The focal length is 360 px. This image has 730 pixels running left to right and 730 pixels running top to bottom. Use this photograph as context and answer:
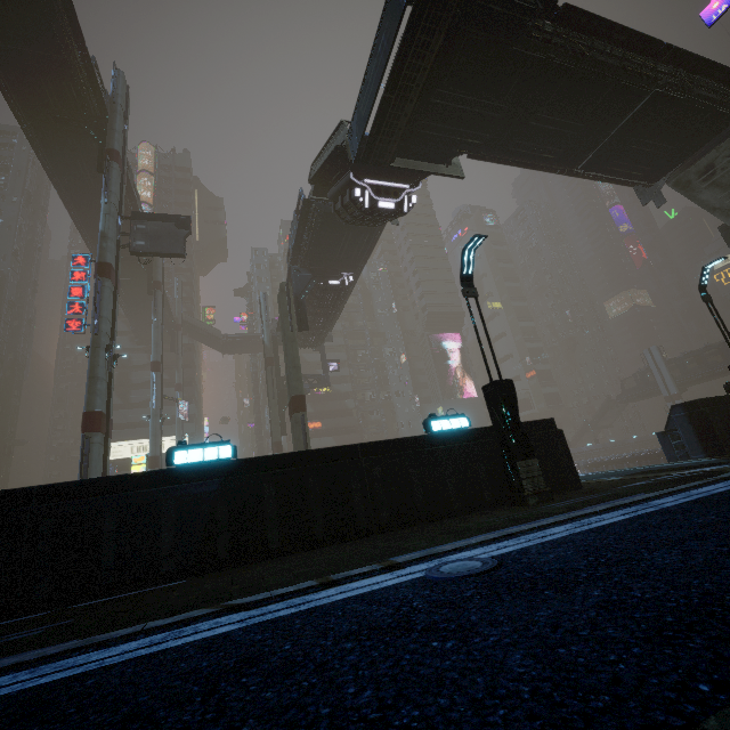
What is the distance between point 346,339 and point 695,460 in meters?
58.9

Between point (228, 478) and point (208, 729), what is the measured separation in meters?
5.94

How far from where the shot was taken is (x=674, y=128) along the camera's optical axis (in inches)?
661

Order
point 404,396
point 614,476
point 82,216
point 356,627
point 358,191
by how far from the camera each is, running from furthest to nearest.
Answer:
point 404,396, point 82,216, point 358,191, point 614,476, point 356,627

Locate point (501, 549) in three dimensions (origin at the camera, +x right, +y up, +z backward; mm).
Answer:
(1618, -2186, -4332)

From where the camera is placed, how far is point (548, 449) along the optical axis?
9.91m

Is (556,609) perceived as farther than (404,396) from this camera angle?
No

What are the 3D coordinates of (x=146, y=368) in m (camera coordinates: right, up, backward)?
(-35.12, -0.64, -58.69)

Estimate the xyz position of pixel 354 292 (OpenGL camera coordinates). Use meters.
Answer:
(-2.20, 14.71, -74.12)

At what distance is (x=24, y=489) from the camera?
20.8 feet

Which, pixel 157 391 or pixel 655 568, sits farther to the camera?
pixel 157 391

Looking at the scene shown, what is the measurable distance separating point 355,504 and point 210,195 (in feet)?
283

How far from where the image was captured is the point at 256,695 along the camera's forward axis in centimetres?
192

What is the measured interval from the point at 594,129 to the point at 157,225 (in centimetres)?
2580

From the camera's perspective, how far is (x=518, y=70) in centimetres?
1310

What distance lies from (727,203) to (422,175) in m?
17.8

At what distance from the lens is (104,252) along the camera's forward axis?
2162 centimetres

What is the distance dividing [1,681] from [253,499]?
4438 mm

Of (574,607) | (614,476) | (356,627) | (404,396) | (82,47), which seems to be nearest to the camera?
(574,607)

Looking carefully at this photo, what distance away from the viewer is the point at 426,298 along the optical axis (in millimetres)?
75812

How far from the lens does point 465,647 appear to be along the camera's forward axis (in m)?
2.03

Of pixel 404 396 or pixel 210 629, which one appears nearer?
pixel 210 629

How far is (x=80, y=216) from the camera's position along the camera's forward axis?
33625 millimetres
